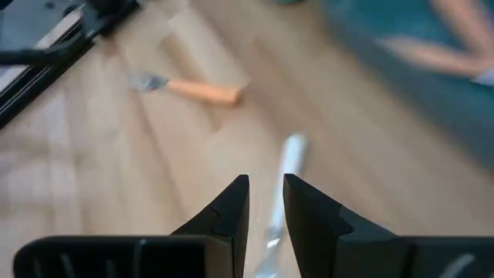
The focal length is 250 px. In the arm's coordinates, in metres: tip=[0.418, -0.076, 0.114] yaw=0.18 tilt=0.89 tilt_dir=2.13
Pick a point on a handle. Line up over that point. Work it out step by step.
Handle: pixel (291, 148)
Spot straight below the gripper: (316, 218)
Gap right in the picture ≈ -0.013 m
Gap up in the picture ≈ 0.060 m
Picture right, in the arm's axes = (cos(yaw), sin(yaw)) = (cos(0.18), sin(0.18)) = (0.984, 0.179)
Picture up, in the arm's axes = (-sin(yaw), cos(yaw)) = (-0.179, 0.984)
Move = gap right × picture right + gap up × picture up = -0.013 × (0.984, 0.179) + 0.060 × (-0.179, 0.984) = (-0.024, 0.057) m
Target = tip + move = (0.418, -0.076) + (-0.024, 0.057) = (0.394, -0.019) m
Distance to move = √((-0.024)² + 0.057²) = 0.062 m
Lined up before the move (within 0.02 m)? 0.062 ≥ 0.02, so no
